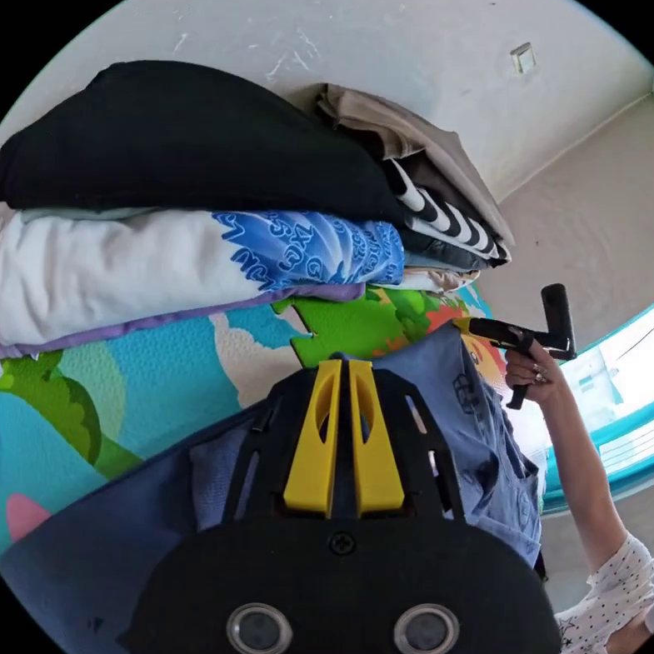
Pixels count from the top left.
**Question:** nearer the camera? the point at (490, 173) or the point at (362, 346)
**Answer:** the point at (362, 346)

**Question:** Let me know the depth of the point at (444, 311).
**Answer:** 563 millimetres

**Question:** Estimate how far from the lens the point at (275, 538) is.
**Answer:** 41 millimetres

